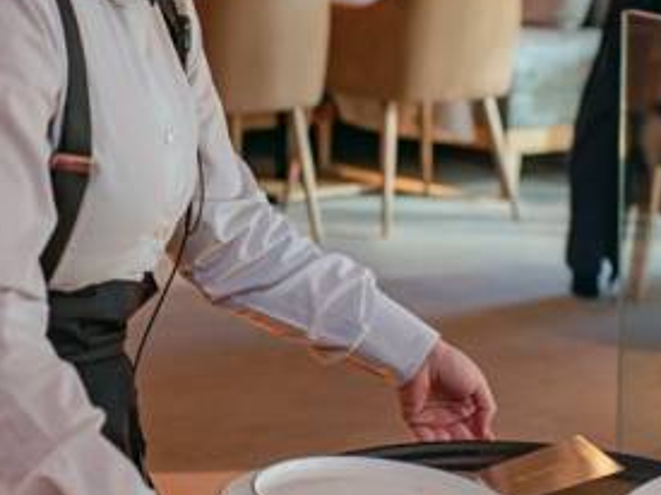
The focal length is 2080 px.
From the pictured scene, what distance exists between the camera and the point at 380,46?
21.9 ft

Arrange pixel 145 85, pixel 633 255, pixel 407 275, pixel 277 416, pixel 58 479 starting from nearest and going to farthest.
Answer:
pixel 58 479, pixel 145 85, pixel 633 255, pixel 277 416, pixel 407 275

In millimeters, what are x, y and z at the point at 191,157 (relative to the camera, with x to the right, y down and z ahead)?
(-107, -69, 1596)

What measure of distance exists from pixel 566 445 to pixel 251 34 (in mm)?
4685

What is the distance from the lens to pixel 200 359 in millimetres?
4936

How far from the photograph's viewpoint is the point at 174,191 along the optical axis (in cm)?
154

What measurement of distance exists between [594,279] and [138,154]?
4238 mm

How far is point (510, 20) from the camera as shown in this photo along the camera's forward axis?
22.6 ft

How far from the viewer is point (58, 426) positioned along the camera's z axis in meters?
1.24

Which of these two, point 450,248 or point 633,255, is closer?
point 633,255

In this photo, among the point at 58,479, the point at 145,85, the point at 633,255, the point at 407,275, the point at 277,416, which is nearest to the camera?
the point at 58,479

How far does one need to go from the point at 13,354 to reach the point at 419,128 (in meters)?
6.47

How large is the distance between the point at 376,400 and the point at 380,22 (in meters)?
2.35

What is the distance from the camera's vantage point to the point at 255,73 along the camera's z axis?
626 cm

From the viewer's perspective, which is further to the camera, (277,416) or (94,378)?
(277,416)

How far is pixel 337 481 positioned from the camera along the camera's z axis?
4.61 ft

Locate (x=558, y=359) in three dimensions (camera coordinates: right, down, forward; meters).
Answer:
(0.54, 0.26, 4.92)

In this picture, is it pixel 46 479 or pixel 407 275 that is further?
pixel 407 275

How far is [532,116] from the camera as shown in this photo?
7553 mm

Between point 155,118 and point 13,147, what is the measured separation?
21cm

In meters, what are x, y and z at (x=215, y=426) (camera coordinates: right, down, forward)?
(-0.24, 0.37, 4.29)

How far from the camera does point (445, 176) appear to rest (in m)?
8.10

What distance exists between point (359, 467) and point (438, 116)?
250 inches
